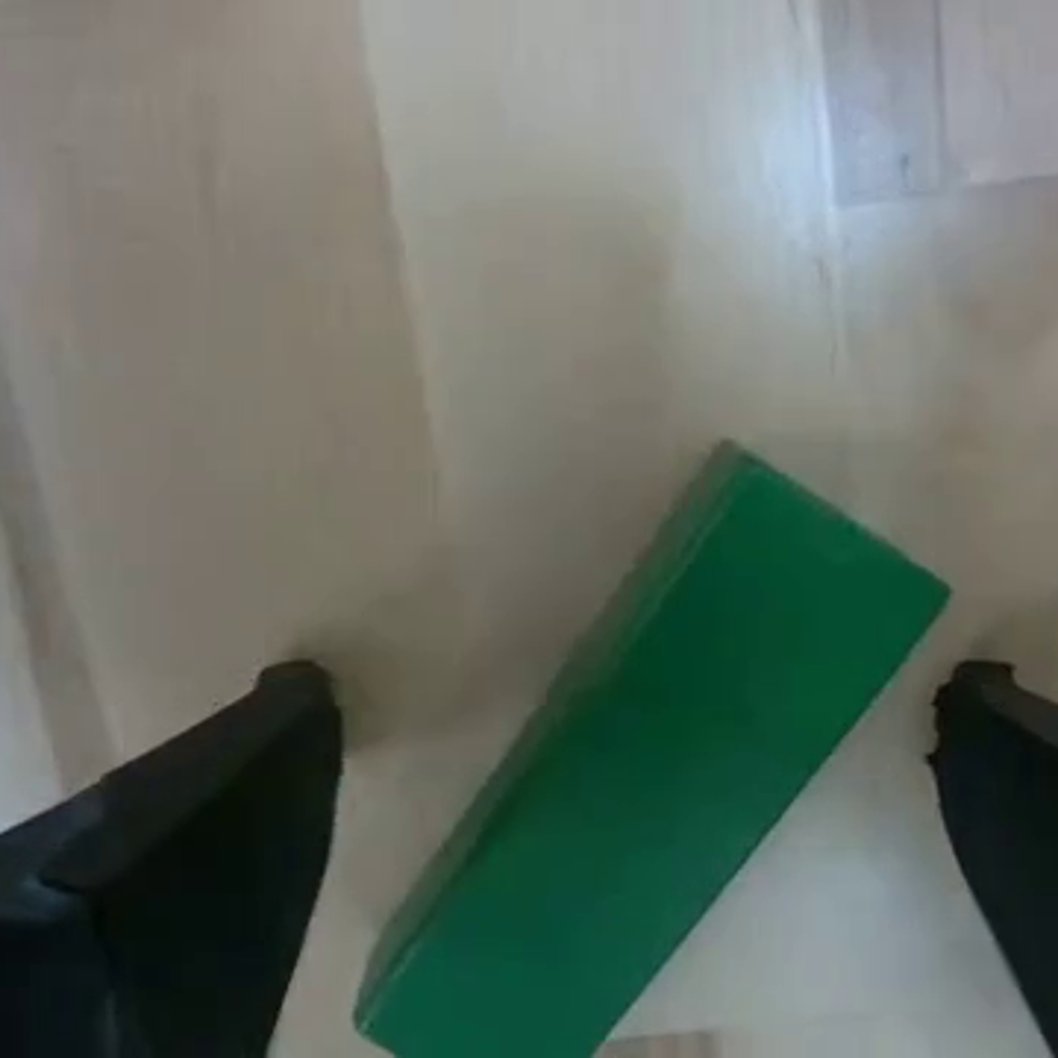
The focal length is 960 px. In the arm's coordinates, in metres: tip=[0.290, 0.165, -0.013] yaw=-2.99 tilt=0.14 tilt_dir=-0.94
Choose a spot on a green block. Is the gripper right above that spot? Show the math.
Green block: at (653, 756)
Where the gripper would land: (643, 704)
Gap right in the image ≈ 0.001 m
Gap up in the image ≈ 0.002 m
Image right, in the arm's axes = (cos(yaw), sin(yaw)) = (cos(-2.99), sin(-2.99)) = (-0.989, -0.151)
Image up, in the arm's axes = (-sin(yaw), cos(yaw)) = (0.151, -0.989)
Move = gap right × image right + gap up × image up = 0.001 × (-0.989, -0.151) + 0.002 × (0.151, -0.989) = (-0.001, -0.002) m
New position = tip + move = (0.290, 0.165) + (-0.001, -0.002) = (0.289, 0.163) m
Distance to move = √((-0.001)² + (-0.002)²) = 0.002 m
Lined up (within 0.02 m)? 0.002 < 0.02, so yes
